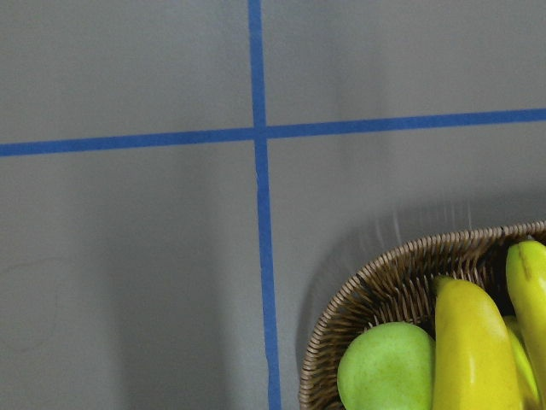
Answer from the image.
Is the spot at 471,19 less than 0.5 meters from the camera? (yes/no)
Yes.
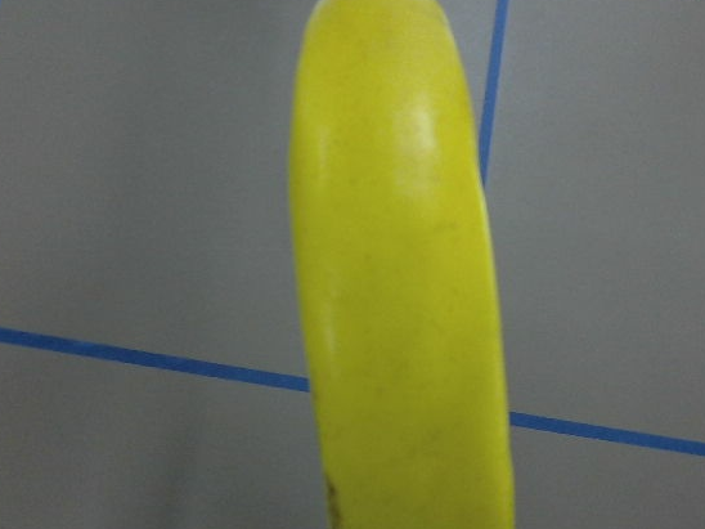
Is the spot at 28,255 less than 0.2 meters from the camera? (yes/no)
No.
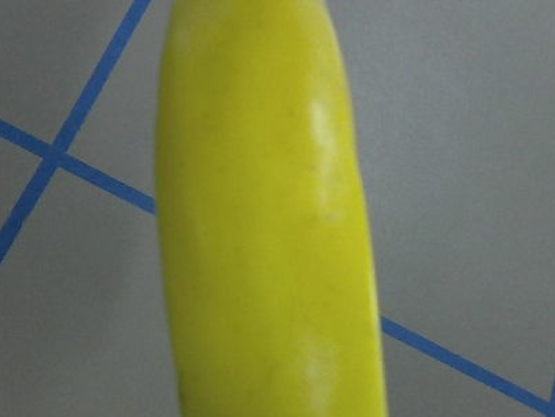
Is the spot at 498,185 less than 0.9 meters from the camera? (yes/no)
Yes.
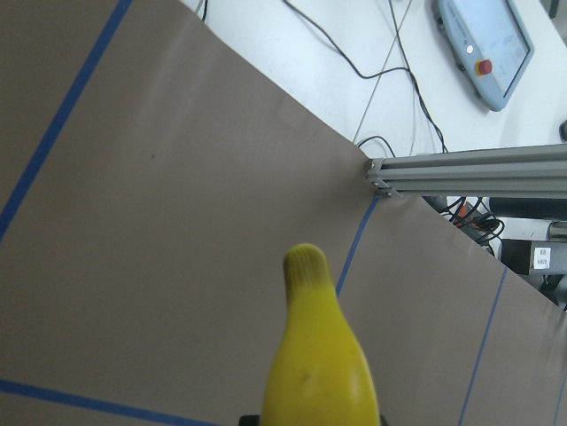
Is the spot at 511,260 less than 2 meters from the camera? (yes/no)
Yes.
